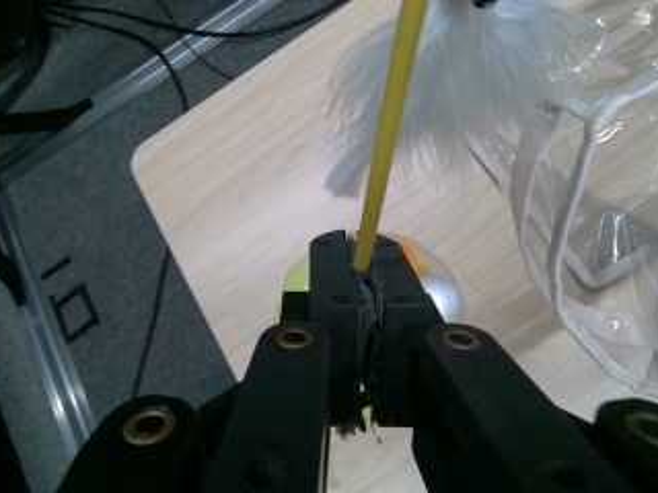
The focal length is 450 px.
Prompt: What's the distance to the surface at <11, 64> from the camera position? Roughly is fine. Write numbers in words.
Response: one hundred twenty-seven centimetres

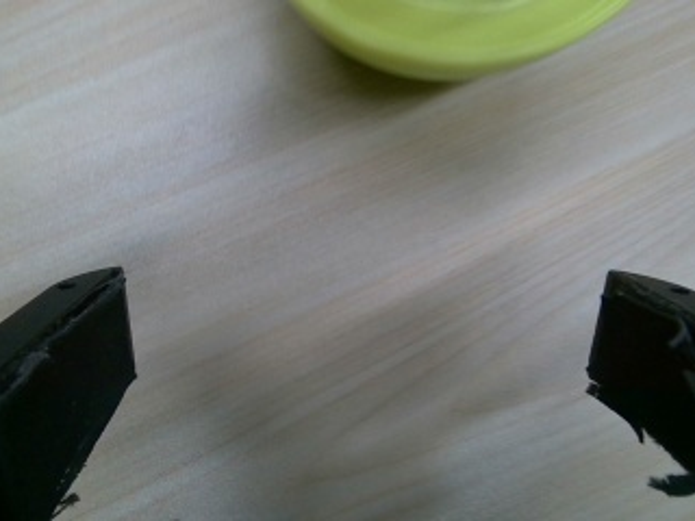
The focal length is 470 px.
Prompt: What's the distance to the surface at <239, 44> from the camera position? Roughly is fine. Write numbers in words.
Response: thirteen centimetres

